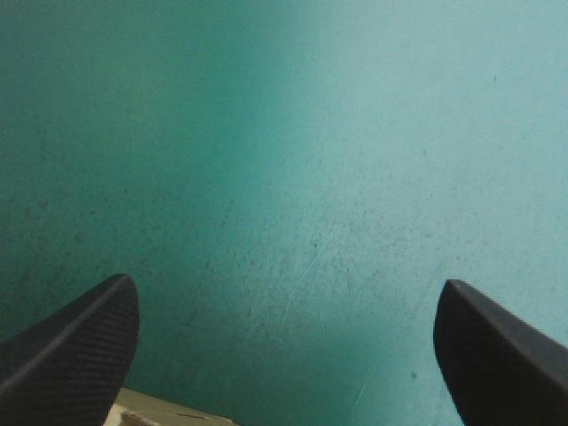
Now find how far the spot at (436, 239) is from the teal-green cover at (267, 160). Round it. Best guess: 6 inches.
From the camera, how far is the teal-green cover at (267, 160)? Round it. 15 inches or so.
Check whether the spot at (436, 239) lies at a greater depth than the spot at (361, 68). No.
